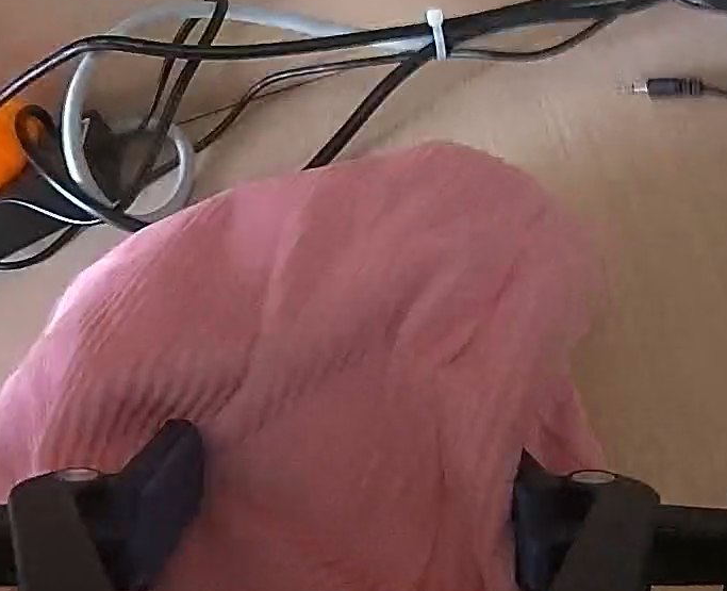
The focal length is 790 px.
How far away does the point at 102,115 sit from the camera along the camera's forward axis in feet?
1.283

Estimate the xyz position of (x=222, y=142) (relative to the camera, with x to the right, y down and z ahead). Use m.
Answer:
(-0.067, -0.073, 0.369)

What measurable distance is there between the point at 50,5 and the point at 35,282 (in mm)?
139

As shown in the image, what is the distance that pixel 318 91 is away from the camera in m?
0.360

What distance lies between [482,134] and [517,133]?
0.014m

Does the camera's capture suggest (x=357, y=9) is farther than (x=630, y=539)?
Yes

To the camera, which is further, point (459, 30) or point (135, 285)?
point (459, 30)

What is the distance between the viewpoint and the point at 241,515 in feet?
0.430

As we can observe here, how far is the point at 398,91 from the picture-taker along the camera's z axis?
1.094 feet

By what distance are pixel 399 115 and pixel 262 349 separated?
0.207 metres

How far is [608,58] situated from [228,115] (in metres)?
0.187

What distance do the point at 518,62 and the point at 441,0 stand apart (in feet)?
0.178

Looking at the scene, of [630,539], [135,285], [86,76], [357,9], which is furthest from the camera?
[357,9]

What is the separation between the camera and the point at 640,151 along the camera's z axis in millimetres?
261

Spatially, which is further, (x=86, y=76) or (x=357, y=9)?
(x=357, y=9)

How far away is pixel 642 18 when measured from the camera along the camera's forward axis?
11.85 inches

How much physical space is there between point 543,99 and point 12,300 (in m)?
0.257

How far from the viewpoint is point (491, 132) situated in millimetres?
299

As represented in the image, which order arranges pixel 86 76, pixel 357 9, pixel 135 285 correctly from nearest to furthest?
pixel 135 285, pixel 86 76, pixel 357 9

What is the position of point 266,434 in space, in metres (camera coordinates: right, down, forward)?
(-0.017, 0.024, 0.135)

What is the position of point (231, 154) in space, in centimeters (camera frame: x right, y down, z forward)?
(-6.1, -6.5, 36.0)

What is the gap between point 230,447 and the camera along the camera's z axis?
5.32 inches

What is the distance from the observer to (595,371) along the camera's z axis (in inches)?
8.31
